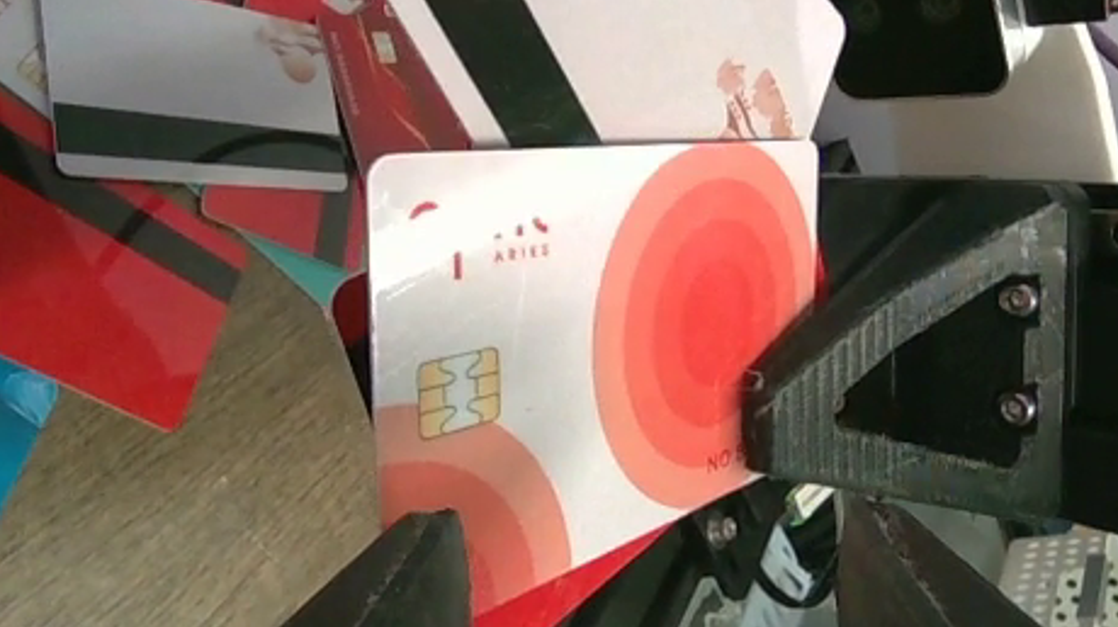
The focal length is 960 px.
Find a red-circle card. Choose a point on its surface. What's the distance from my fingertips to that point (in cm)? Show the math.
Where the fingertips would meet: at (655, 564), depth ≈ 9.5 cm
Red-circle card: at (577, 307), depth ≈ 11.9 cm
Ahead = object depth − fingertip depth = 11.9 − 9.5 = 2.4 cm
Right of the fingertips ≈ -1.0 cm
Down from the fingertips ≈ -2.3 cm
Total distance = √(ahead² + right² + down²) = √(2.4² + (-1.0)² + (-2.3)²) = 3.5 cm
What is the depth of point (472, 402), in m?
0.108
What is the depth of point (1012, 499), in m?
0.179
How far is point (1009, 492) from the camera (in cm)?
17.8
